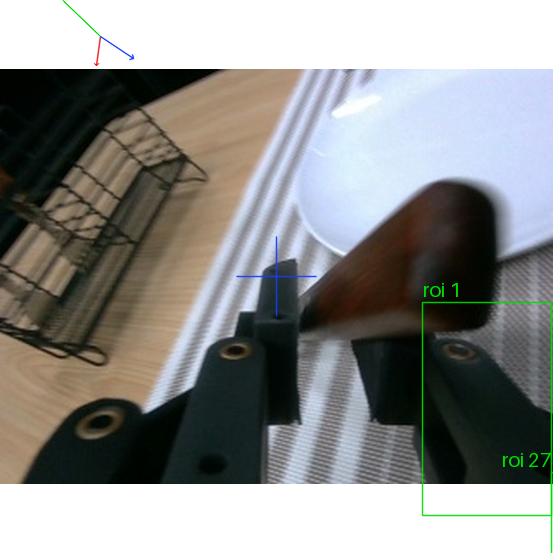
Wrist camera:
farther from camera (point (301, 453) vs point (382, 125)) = point (382, 125)
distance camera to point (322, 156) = 11 inches
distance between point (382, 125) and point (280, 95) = 7 inches
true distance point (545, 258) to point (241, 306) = 7 inches
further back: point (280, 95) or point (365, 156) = point (280, 95)
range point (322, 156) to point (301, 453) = 8 inches
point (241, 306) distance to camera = 10 inches
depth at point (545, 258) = 6 inches
